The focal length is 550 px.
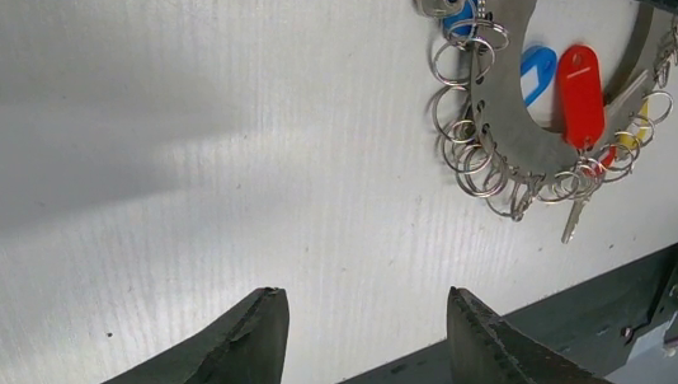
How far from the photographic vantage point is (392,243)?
25.0 centimetres

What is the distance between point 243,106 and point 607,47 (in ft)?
0.611

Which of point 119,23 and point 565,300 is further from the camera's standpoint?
point 565,300

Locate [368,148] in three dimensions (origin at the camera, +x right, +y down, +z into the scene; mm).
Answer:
(12, -17, 221)

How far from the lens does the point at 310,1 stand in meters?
0.185

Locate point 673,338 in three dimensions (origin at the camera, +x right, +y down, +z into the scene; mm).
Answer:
(327, 143, 508)

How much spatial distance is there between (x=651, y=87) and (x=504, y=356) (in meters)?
0.256

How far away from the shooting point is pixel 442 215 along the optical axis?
0.261 m

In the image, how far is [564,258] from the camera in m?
0.335

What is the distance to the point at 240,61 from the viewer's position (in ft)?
0.588

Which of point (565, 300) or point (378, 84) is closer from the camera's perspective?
point (378, 84)

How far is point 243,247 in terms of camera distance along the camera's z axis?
0.676 ft

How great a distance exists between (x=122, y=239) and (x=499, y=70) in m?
0.162

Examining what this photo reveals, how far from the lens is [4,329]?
0.556 ft

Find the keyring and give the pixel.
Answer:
(511,111)

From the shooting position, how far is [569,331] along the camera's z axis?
0.383m

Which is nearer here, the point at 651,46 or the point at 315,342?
the point at 315,342

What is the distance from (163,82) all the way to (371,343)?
0.534ft
